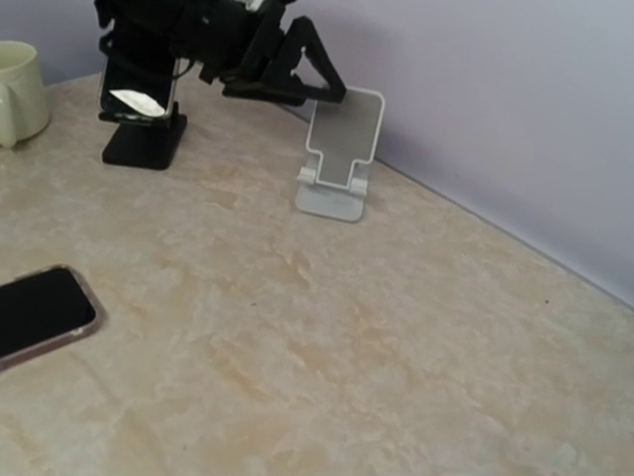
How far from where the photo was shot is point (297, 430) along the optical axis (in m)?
0.37

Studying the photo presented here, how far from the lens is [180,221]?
0.52 metres

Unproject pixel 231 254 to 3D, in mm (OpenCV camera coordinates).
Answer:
(-74, 14, 498)

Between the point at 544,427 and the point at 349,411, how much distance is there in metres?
0.14

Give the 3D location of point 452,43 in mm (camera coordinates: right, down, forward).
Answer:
(141, -203, 585)

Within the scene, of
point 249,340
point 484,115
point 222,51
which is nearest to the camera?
point 249,340

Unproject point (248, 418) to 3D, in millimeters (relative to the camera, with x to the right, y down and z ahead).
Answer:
(-45, 117, 370)

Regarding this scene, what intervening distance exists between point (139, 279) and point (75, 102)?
337mm

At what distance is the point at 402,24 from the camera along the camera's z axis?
2.024 ft

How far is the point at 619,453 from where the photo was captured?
38.6 centimetres

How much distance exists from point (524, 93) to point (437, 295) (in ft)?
0.74

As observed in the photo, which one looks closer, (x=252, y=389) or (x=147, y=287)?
(x=252, y=389)

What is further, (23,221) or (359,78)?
(359,78)

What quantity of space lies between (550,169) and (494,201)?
0.254 feet

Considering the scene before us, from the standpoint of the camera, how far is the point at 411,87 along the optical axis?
640 mm

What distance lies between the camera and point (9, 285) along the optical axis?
414mm

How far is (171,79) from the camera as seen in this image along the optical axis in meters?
0.56

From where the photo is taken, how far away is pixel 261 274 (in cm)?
48.3

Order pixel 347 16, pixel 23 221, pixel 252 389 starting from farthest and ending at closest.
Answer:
1. pixel 347 16
2. pixel 23 221
3. pixel 252 389

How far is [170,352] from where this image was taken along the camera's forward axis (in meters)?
0.40

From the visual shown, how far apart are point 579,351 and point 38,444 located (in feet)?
1.37

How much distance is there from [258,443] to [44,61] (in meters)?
0.62
